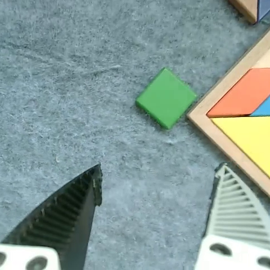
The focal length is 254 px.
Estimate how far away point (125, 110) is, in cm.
20.9
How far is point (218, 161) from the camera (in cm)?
21.2
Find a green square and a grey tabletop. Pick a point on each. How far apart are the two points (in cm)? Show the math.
Green square: pixel (166, 97), depth ~ 19.8 cm
Grey tabletop: pixel (20, 84), depth ~ 20.9 cm
Gap in the image plane ~ 11.8 cm
Depth gap = 20.9 - 19.8 = 1.1 cm
Total distance = sqrt(gap in the image plane**2 + depth gap**2) = sqrt(11.8**2 + 1.1**2) = 11.9 cm
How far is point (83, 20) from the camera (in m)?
0.20
